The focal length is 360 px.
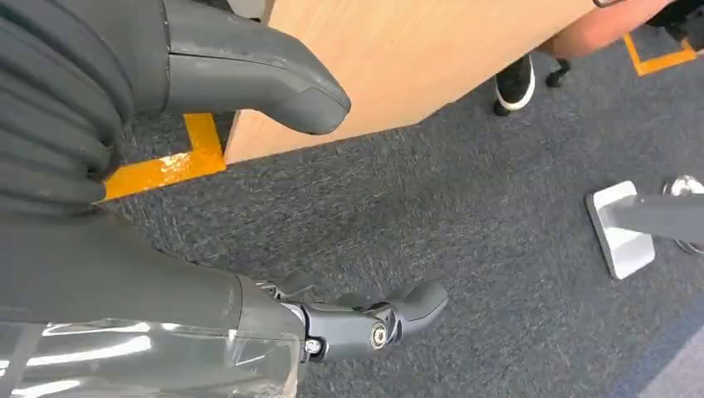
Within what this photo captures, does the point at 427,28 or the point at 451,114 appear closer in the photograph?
the point at 427,28

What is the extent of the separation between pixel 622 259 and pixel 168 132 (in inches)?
59.48

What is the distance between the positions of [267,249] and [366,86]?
442 mm

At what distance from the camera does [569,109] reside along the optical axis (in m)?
1.368

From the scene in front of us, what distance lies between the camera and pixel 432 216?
1033mm

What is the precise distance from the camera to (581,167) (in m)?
1.330

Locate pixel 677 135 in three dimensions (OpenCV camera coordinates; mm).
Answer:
(1513, -309, 1659)

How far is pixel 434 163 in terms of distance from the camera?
1.067 meters

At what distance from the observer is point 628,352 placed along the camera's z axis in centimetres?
125.0

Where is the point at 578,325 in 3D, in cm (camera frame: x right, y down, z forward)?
(74.6, 41.0, 117.7)

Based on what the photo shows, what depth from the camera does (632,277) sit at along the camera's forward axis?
1.334 meters

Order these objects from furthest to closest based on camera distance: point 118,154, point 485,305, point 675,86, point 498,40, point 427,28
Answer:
point 675,86, point 485,305, point 118,154, point 498,40, point 427,28

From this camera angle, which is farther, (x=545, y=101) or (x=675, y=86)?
(x=675, y=86)

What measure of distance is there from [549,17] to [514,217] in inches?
27.07

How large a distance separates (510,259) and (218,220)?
864 mm

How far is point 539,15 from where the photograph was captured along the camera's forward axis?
0.574 meters

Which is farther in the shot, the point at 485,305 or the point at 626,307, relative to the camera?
the point at 626,307

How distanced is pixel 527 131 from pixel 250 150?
0.956 m

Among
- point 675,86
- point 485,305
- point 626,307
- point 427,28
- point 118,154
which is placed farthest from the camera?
point 675,86

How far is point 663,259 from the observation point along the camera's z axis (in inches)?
56.58

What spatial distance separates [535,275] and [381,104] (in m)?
0.782

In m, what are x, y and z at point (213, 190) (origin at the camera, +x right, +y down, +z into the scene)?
(-0.320, -0.026, 0.826)

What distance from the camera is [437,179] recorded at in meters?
1.062
